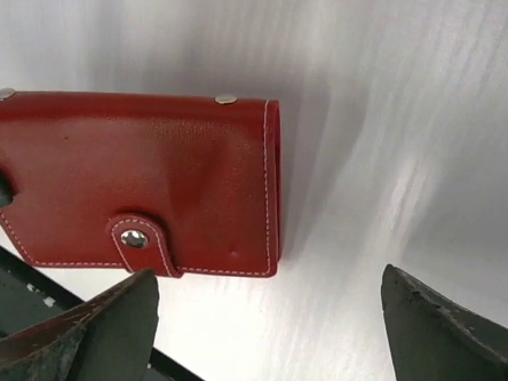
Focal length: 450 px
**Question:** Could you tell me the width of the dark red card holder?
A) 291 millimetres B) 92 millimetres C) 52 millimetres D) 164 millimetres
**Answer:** B) 92 millimetres

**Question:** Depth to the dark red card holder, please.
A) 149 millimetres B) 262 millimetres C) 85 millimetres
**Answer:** A) 149 millimetres

